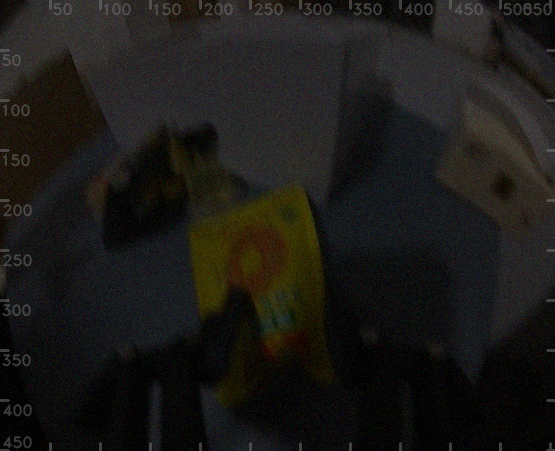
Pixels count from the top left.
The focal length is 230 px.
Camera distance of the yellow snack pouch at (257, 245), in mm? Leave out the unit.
133
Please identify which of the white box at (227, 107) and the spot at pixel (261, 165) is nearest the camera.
white box at (227, 107)
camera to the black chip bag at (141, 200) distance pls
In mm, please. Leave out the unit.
133
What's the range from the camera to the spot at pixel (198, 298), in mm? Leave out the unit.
130
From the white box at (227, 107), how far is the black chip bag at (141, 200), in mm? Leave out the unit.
83
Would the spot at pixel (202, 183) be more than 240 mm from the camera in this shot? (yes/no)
No.
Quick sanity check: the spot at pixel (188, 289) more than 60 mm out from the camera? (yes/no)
Yes.
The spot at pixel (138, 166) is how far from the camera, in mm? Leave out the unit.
123
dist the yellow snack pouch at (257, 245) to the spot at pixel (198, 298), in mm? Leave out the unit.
49
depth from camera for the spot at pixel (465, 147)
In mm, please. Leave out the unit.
136
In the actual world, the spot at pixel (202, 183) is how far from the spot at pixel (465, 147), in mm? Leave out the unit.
216
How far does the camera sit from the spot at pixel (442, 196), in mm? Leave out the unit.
175
